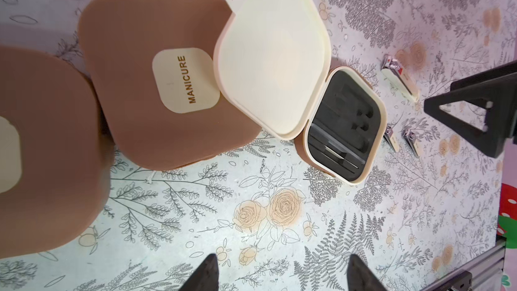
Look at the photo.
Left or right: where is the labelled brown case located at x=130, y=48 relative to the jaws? Left
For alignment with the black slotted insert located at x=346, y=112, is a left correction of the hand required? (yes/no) No
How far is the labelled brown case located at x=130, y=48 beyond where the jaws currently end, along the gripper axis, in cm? Approximately 7.6 centimetres
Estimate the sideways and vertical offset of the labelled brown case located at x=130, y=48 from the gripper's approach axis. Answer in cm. 9.5 centimetres to the left, then 8.0 centimetres up
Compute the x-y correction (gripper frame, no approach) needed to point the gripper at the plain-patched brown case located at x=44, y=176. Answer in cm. 13.3 centimetres to the left, then 2.2 centimetres up
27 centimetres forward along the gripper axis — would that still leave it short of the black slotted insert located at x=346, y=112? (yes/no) No
